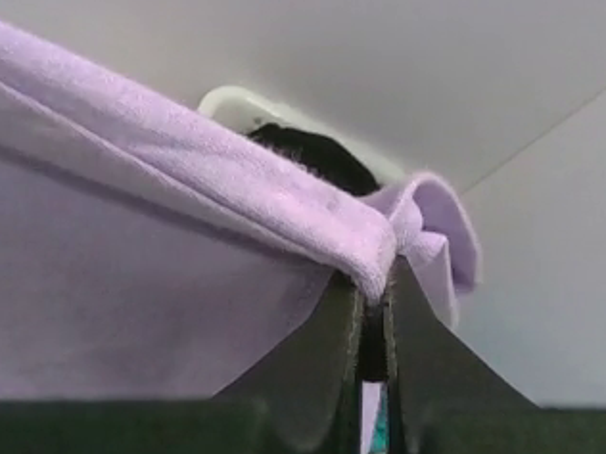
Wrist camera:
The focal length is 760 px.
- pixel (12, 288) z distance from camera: 18 centimeters.
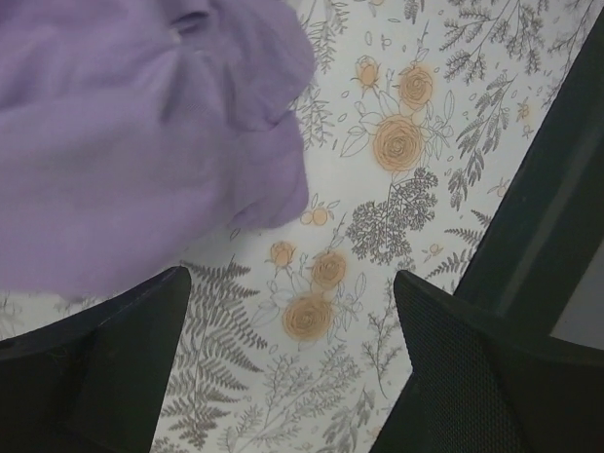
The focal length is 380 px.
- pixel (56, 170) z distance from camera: 13 centimeters.
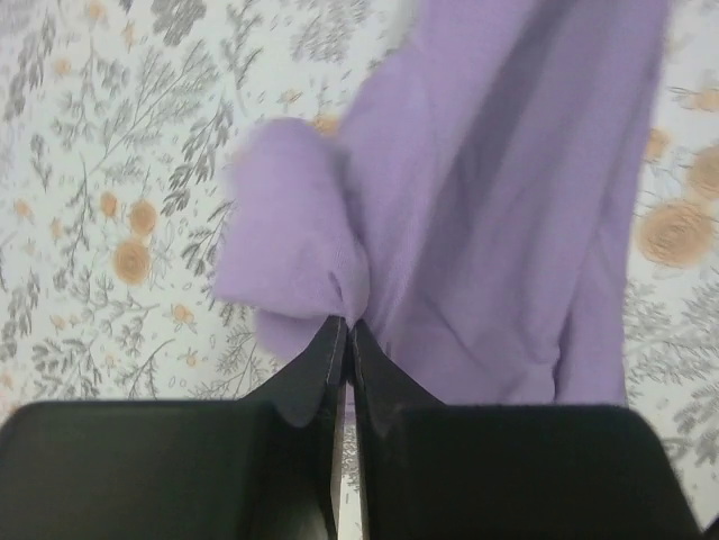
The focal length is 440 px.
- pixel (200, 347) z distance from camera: 37 centimeters.
